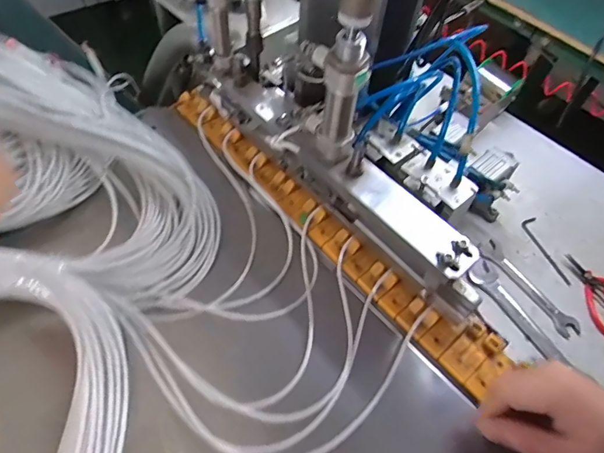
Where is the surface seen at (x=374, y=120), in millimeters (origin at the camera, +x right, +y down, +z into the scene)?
(79, -115, 461)

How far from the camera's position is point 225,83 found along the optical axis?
0.470m

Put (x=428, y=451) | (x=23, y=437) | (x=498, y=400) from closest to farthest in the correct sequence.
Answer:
(x=498, y=400) < (x=23, y=437) < (x=428, y=451)

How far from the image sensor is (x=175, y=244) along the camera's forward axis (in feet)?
1.380

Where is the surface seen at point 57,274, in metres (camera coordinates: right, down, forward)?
(-0.210, 0.041, 0.370)

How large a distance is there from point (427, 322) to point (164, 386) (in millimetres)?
237

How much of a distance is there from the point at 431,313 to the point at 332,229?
12.9 centimetres

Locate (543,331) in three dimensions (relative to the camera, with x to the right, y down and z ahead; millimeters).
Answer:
(311, 135, 546)

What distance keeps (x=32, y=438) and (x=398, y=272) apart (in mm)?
362

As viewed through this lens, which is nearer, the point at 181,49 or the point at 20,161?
the point at 20,161

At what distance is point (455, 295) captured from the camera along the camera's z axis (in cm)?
37.5

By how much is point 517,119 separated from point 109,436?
2.703 ft

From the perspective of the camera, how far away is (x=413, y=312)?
40.2cm

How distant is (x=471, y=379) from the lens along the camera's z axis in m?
0.372

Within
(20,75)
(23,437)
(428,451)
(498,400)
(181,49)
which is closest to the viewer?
(498,400)

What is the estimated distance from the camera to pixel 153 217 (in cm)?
43.8

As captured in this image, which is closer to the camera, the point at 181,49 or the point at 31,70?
the point at 31,70

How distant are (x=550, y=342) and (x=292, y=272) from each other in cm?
36.5

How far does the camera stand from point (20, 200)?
1.379 feet

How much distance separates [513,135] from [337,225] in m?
0.554

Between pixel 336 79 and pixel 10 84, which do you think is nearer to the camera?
pixel 336 79

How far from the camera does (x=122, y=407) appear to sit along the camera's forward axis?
328 mm

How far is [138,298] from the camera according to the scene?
0.385 meters
